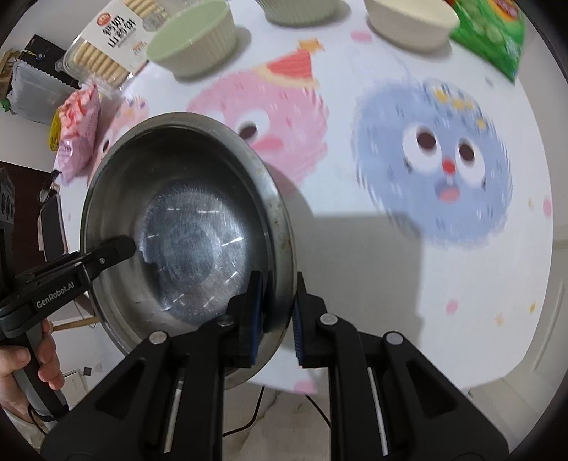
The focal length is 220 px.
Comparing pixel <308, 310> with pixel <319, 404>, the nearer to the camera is pixel <308, 310>.
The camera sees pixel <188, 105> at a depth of 0.204 m.
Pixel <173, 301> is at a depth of 0.163 m.
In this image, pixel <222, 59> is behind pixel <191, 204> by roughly 0.039 m.
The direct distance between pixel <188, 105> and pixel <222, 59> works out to 0.071 m.
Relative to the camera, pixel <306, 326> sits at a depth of 0.075 m.
